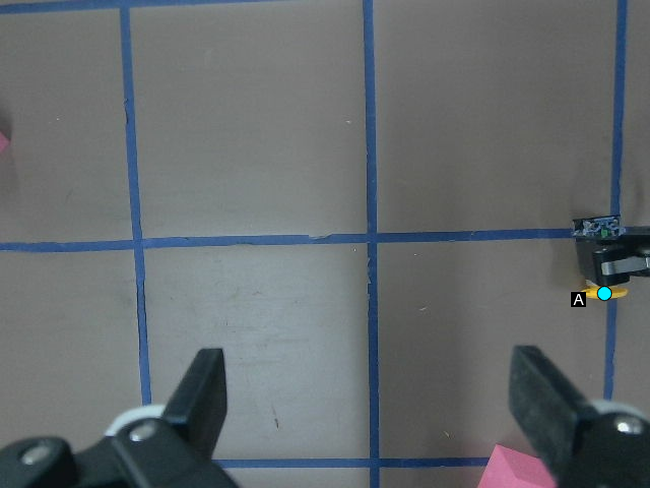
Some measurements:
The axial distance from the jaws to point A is 29.1 centimetres.
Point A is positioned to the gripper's right.
